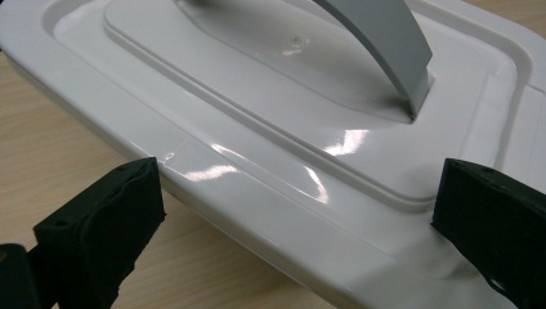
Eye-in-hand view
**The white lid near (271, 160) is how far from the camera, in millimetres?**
109 millimetres.

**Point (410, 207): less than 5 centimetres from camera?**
No.

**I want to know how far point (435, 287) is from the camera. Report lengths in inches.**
3.2 inches.

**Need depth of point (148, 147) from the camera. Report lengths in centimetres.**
9.8 centimetres.

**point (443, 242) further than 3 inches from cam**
Yes.

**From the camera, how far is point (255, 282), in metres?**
0.199 metres.

